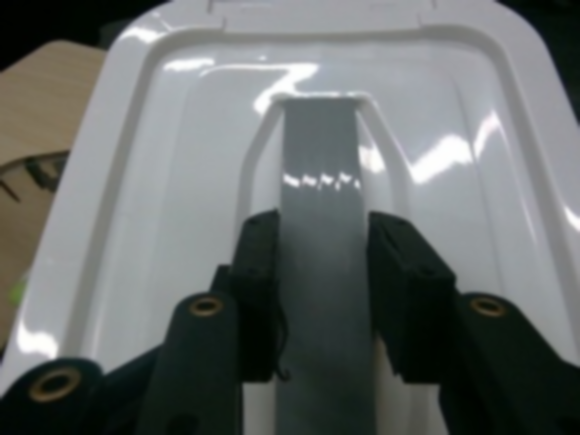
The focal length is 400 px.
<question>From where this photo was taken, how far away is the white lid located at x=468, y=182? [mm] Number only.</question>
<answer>169</answer>
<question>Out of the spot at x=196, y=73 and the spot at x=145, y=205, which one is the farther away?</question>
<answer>spot at x=196, y=73</answer>
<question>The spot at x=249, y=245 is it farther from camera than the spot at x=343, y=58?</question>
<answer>No</answer>
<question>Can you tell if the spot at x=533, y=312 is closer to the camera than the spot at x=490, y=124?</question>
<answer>Yes</answer>
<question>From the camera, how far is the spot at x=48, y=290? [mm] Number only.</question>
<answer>139</answer>
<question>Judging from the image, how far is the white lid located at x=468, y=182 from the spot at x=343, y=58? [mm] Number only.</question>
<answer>92</answer>
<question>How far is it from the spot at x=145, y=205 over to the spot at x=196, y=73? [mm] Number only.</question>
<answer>81</answer>
